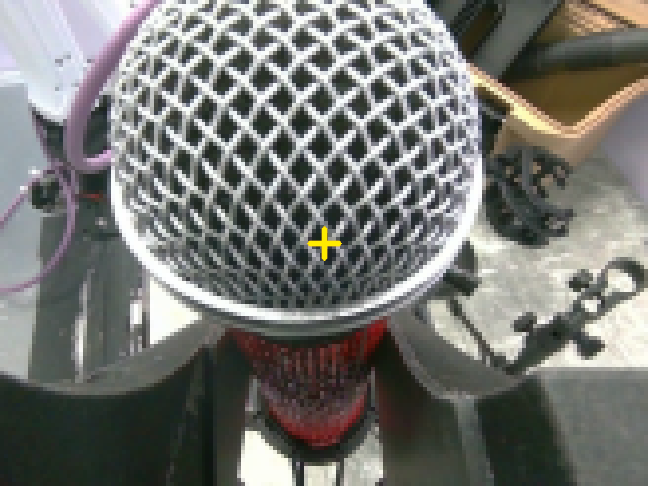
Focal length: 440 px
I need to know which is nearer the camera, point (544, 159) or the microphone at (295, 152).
the microphone at (295, 152)
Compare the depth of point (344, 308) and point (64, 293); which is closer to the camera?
point (344, 308)
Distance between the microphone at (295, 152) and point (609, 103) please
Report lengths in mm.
560 mm
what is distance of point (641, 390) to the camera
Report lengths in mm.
33 mm
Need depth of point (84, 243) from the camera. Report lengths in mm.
567 mm
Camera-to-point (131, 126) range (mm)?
63 mm
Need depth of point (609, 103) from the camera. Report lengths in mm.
487 mm
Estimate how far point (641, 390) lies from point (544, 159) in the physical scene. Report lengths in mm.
460 mm
